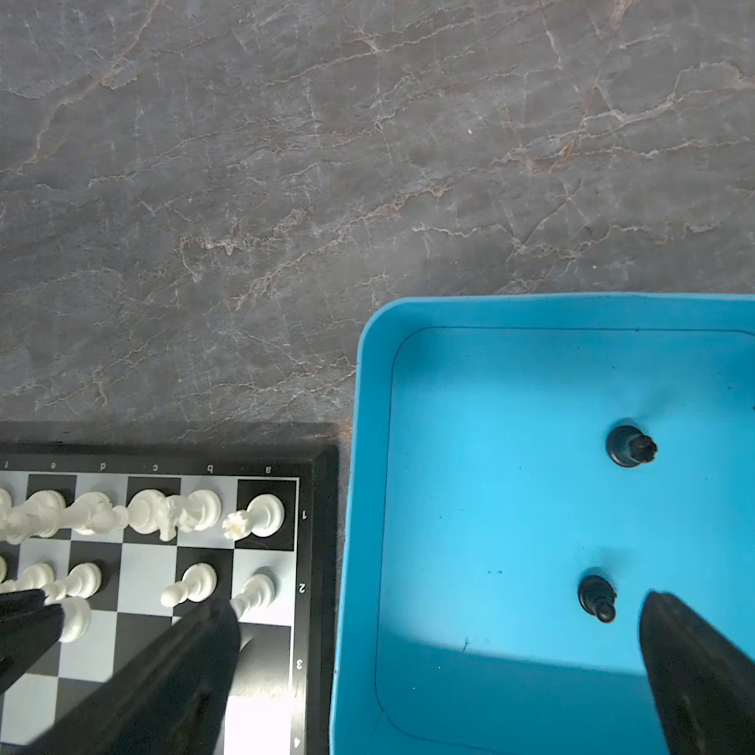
Input: To find the pawn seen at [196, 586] in a copy of this photo rotated 180 degrees, should you look on the right or left?
Output: Right.
Input: If only the right half of the picture were kept, would the pawn be cropped out?
Output: Yes.
